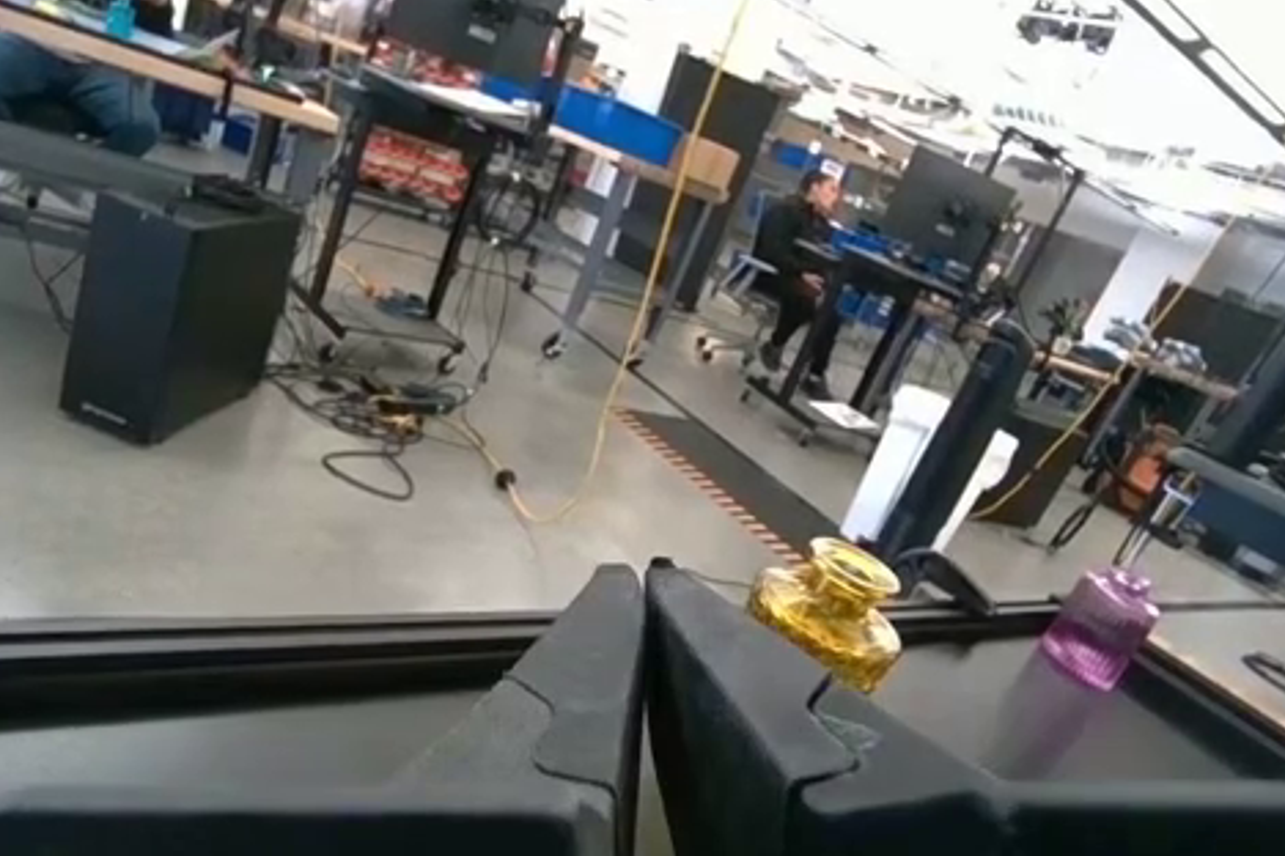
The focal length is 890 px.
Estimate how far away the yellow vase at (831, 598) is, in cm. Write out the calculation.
Actual size ≈ 6.3 cm
Edges: (790, 566), (900, 652)
Size in the image = √((900 - 790)² + (652 - 566)²) = 140 px
Depth = focal length × actual size / size in the image = 890 × 6.3 / 140 = 40.0 cm
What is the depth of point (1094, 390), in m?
4.939
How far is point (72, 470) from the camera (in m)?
1.990
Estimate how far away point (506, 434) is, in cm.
318.0
